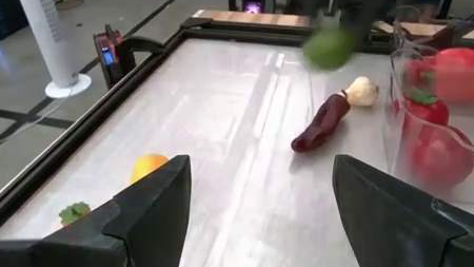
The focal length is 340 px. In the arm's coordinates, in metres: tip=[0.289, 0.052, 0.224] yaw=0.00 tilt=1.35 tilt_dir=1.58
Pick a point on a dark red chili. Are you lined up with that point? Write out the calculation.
Dark red chili: at (321, 122)
Spot straight below the gripper: below the picture
Error right in the picture ~ 0.104 m
Error up in the picture ~ 0.293 m
Picture right, in the arm's axes = (cos(yaw), sin(yaw)) = (cos(0.00), sin(0.00)) = (1.000, 0.000)
Picture up, in the arm's axes = (-sin(yaw), cos(yaw)) = (0.000, 1.000)
Move = error right * picture right + error up * picture up = 0.104 * (1.000, 0.000) + 0.293 * (0.000, 1.000) = (0.104, 0.293) m
Goal = tip + move = (0.289, 0.052) + (0.104, 0.293) = (0.393, 0.345) m
Distance to move = sqrt(0.104**2 + 0.293**2) = 0.311 m
Lined up (within 0.02 m)? 0.311 >= 0.02, so no
